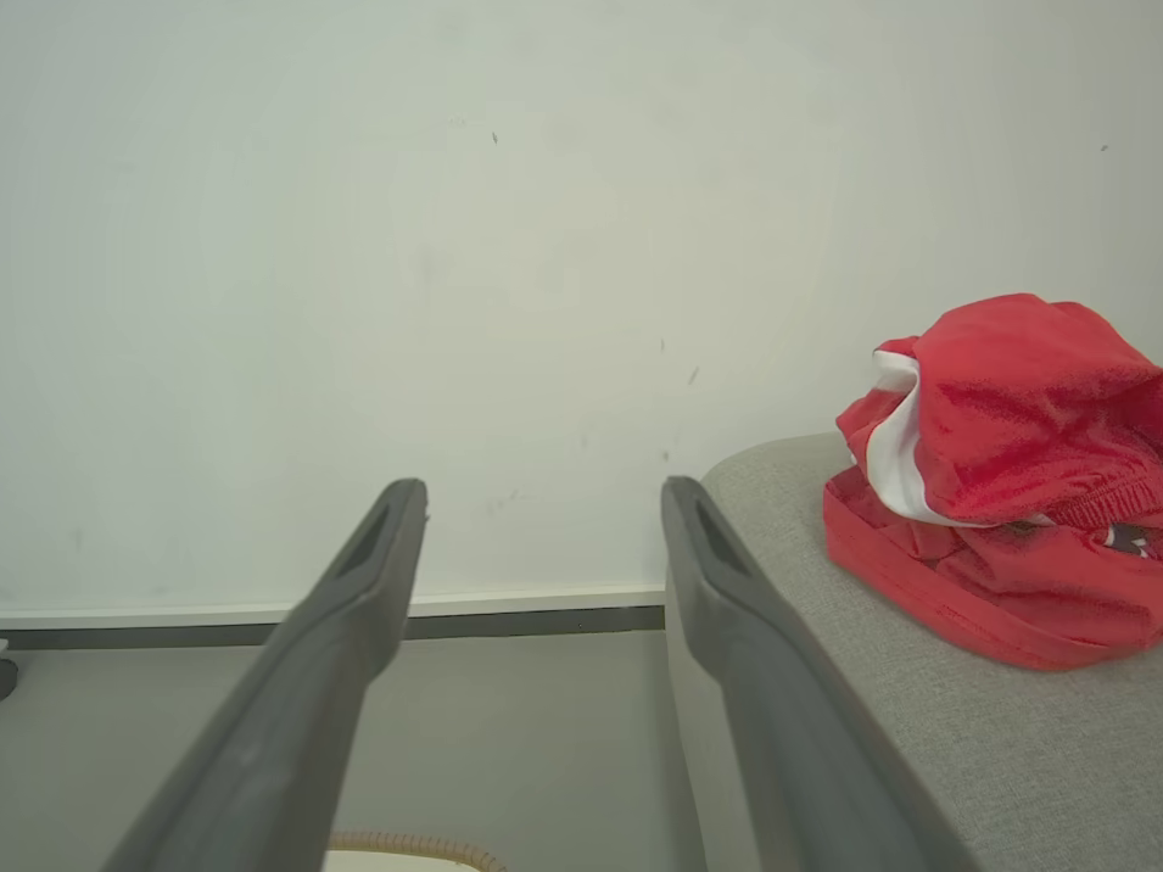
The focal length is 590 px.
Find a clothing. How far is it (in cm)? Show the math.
Position in the image: (1064, 496)
Edge pixels: (970, 648), (1143, 356)
Size in pixels = sqrt((1143 - 970)^2 + (648 - 356)^2) = 339 px
True size ≈ 14.6 cm
Depth = focal length * true size / size in pixels = 590 * 14.6 / 339 = 25.4 cm
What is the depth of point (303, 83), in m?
0.515
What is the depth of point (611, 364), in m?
0.621
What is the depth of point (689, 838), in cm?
54.8
